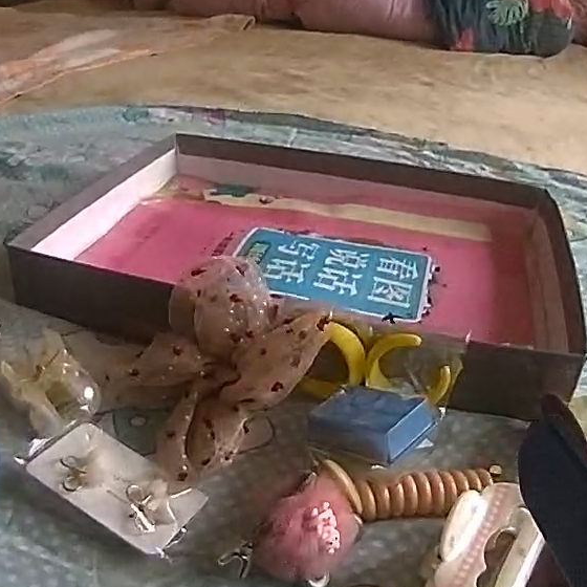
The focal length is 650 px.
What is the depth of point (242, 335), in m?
0.28
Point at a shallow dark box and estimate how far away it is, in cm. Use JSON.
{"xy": [96, 302], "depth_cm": 32.3}
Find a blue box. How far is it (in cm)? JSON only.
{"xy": [374, 428], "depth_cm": 22.9}
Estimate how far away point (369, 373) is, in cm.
26.9
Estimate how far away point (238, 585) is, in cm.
20.4
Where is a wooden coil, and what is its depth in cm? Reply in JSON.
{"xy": [421, 487], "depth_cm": 23.3}
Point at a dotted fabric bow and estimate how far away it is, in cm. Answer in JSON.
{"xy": [238, 362], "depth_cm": 26.8}
